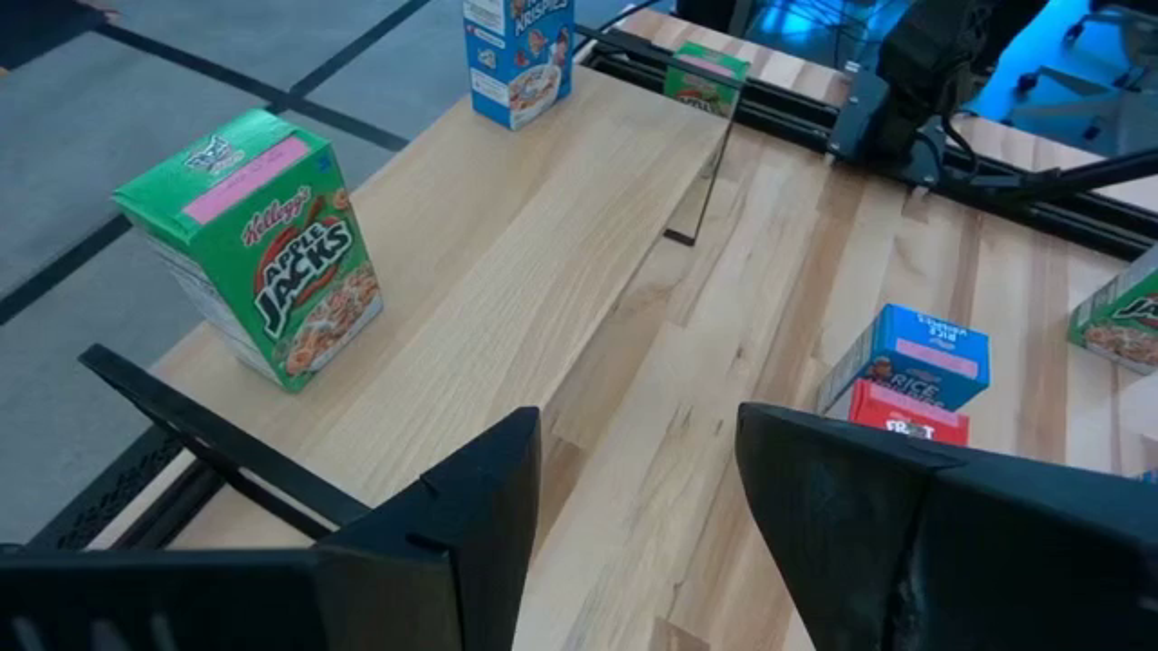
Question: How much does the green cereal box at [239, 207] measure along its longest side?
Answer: 12.2 cm

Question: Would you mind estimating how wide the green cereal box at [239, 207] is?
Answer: 8.1 cm

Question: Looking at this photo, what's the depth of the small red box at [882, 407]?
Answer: 37.0 cm

